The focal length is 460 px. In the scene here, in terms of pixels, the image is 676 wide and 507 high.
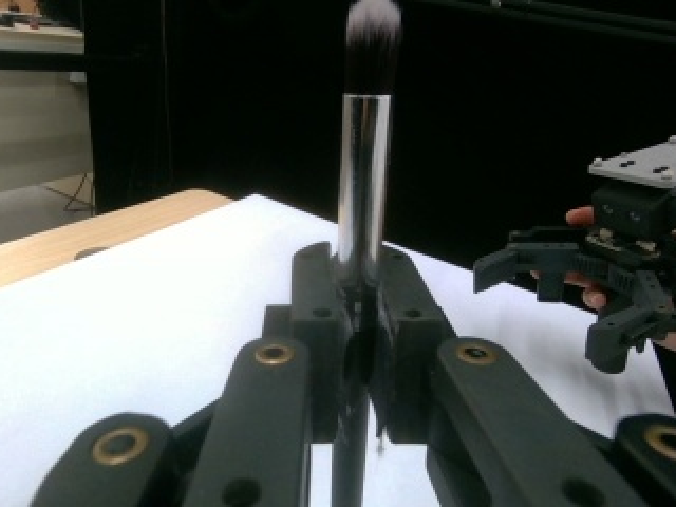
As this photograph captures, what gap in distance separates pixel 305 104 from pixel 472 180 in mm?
495

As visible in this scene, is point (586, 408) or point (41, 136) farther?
point (41, 136)

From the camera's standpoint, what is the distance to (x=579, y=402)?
37.4 centimetres

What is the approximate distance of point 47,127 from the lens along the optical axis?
154.9 centimetres

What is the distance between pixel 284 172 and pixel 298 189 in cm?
6.8

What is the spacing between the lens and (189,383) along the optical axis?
0.30m

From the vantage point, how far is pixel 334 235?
1.876ft

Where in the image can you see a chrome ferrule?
(360, 178)

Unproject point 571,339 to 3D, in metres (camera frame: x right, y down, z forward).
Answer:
(0.226, 0.083, 0.462)

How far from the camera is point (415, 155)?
115.5 cm

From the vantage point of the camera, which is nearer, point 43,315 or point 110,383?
point 110,383

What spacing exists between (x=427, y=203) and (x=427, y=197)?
16 millimetres

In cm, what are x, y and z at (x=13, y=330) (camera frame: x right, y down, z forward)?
(-22.4, 5.3, 30.0)

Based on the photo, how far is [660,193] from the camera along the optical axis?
305 mm

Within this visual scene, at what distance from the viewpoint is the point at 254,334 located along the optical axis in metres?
0.36

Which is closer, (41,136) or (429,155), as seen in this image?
(429,155)

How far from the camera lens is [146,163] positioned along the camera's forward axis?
145.2 centimetres

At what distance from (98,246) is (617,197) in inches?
18.38
